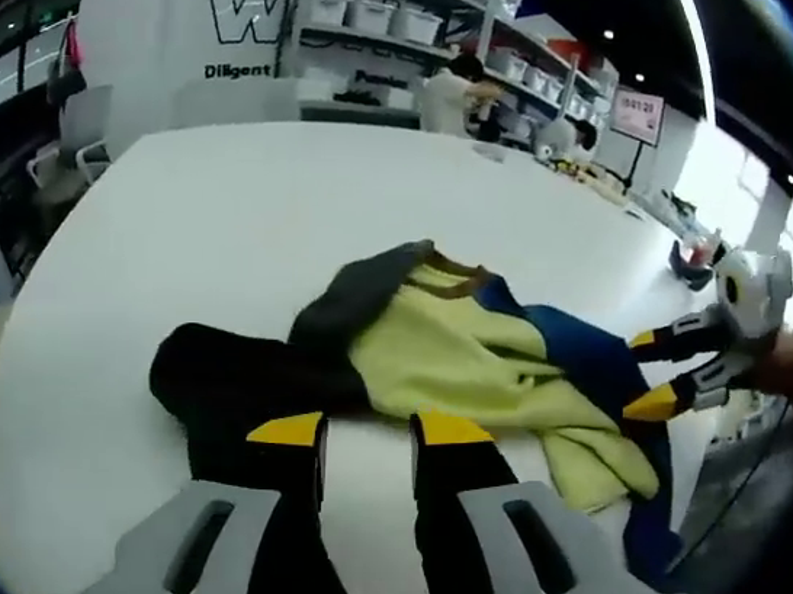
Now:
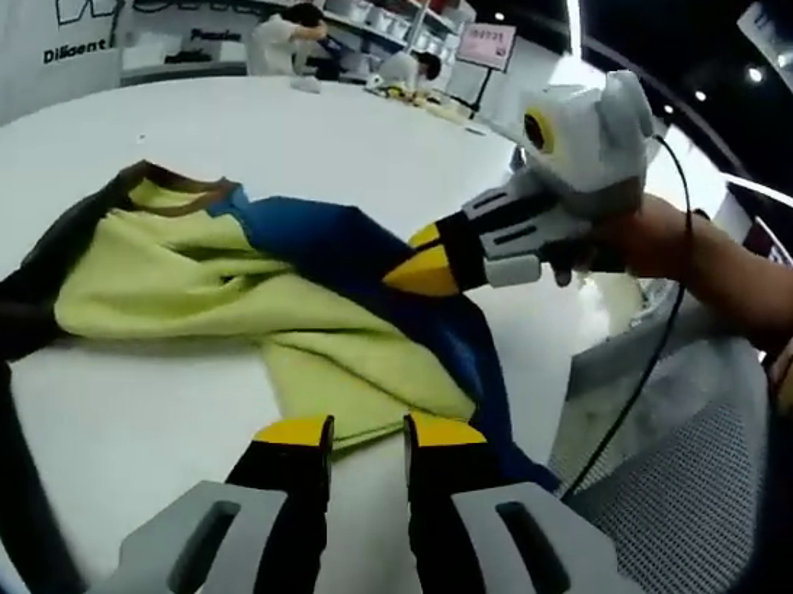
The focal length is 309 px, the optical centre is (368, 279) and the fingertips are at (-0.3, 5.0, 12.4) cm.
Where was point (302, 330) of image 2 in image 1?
[575, 426]
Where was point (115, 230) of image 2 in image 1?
[423, 314]
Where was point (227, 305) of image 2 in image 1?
[527, 403]
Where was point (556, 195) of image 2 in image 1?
[734, 335]
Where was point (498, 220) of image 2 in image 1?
[693, 339]
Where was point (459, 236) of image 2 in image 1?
[671, 353]
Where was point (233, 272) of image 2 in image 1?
[526, 372]
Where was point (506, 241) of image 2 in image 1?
[709, 379]
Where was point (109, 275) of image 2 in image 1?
[427, 361]
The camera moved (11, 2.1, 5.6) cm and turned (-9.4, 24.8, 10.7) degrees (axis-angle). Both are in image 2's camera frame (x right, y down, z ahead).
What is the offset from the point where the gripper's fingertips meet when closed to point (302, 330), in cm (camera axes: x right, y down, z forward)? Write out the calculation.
In image 1: (575, 426)
Lens distortion: too large to triangulate
Depth ≈ 17.1 cm
Right of the camera = (x - centre x) * depth / focal length = (302 - 368) * 17.1 / 309 = -3.7 cm
Down from the camera = (y - centre y) * depth / focal length = (330 - 279) * 17.1 / 309 = 2.8 cm
Offset = (right, down, depth) - fingertips = (-3.7, 2.8, 17.1) - (-0.3, 5.0, 12.4) = (-3.4, -2.2, 4.7) cm
If I closed now, would that point be between the fingertips? no
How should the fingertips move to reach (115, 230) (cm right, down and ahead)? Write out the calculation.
In image 1: (423, 314)
Lens distortion: too large to triangulate
Depth ≈ 15.0 cm
Right of the camera ≈ -16.6 cm
Down from the camera ≈ -3.2 cm
Offset = (right, down, depth) - fingertips = (-16.6, -3.2, 15.0) - (-0.3, 5.0, 12.4) = (-16.3, -8.2, 2.6) cm
If I closed now, would that point be between the fingertips? no
